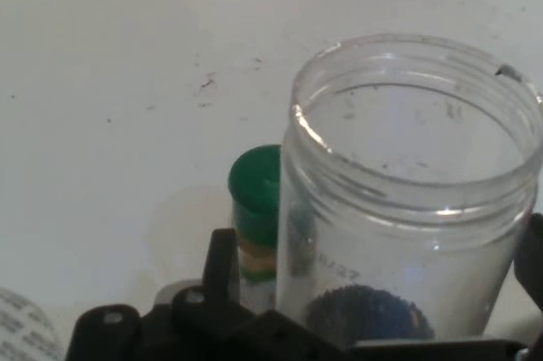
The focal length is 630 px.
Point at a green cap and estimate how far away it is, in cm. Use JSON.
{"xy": [254, 170], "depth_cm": 24.1}
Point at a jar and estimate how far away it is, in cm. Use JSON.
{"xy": [379, 101], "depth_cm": 18.0}
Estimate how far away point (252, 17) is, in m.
0.528
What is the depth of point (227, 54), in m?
0.483
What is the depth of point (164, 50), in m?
0.485
